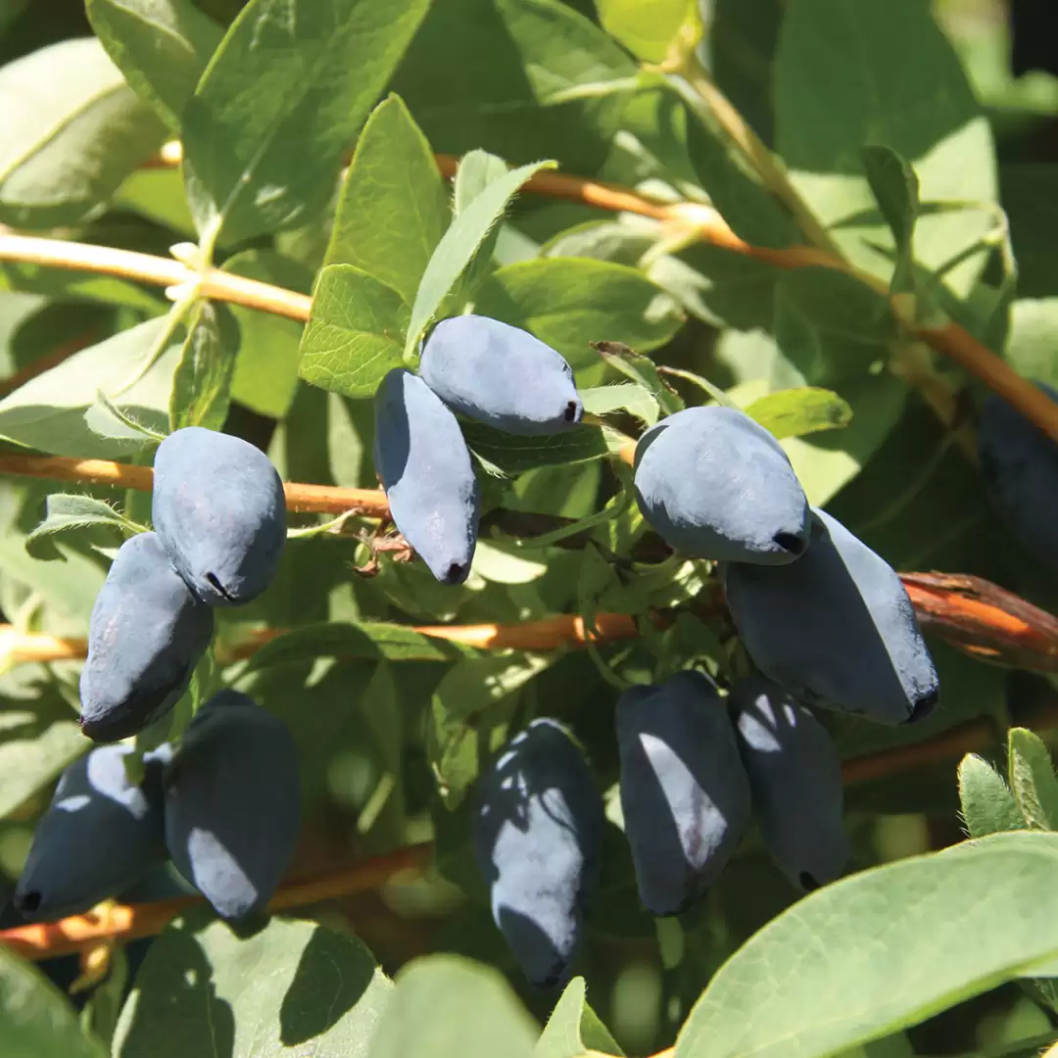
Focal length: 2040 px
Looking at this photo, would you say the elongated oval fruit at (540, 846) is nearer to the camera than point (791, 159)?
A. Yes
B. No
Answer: A
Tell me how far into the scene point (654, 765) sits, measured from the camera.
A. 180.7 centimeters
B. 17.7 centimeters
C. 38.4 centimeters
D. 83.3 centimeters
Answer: B
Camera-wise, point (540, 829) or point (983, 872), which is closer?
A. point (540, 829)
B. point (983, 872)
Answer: B
